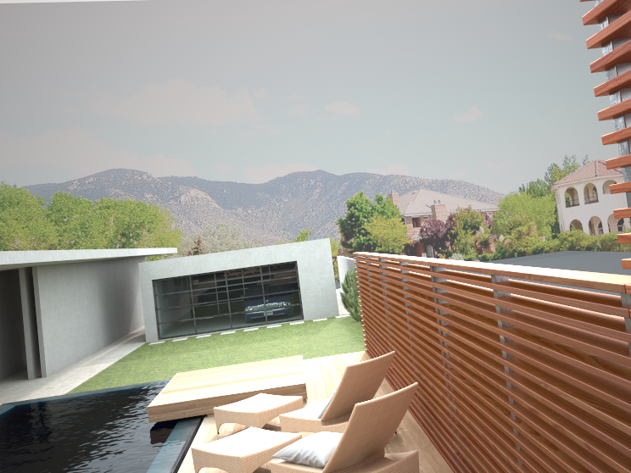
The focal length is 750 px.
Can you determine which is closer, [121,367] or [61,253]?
[61,253]

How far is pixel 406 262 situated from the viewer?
798 cm

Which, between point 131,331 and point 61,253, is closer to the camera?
point 61,253

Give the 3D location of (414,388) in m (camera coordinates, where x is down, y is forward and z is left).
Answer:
(1.18, 5.96, -0.78)

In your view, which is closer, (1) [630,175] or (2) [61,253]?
(1) [630,175]

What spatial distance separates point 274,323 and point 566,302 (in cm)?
2441

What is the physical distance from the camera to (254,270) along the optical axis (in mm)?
27261

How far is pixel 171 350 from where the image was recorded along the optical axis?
23406 millimetres

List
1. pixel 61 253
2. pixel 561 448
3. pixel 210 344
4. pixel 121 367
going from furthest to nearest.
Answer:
pixel 210 344 → pixel 121 367 → pixel 61 253 → pixel 561 448

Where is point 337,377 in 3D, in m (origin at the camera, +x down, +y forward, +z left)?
(2.07, 11.28, -0.33)

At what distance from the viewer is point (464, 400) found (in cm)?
566

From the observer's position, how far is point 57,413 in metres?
11.7

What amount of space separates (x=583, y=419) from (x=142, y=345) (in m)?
24.2

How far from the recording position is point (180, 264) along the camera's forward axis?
27.0 metres

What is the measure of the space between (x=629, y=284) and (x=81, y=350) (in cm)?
2373

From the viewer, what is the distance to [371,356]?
12.6 m

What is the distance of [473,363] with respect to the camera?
521 cm

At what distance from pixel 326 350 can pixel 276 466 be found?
40.6 ft

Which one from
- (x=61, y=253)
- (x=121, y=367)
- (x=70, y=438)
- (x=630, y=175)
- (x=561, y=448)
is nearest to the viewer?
(x=630, y=175)

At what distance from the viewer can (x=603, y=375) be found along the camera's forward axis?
284 centimetres

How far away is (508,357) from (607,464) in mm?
1249

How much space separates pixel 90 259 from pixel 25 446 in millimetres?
13553

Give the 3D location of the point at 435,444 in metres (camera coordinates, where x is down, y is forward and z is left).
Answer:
(1.92, 7.08, -1.12)
